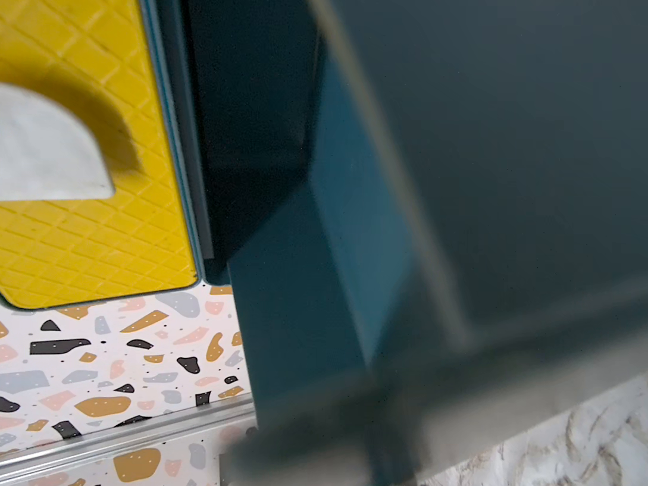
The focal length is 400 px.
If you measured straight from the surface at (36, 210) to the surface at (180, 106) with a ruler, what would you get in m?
0.061 m

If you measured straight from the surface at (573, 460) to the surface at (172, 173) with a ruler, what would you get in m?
0.208 m

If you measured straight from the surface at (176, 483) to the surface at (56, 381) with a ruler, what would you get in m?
0.232 m

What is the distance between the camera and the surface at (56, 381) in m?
0.615 m

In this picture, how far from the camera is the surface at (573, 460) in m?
0.165 m

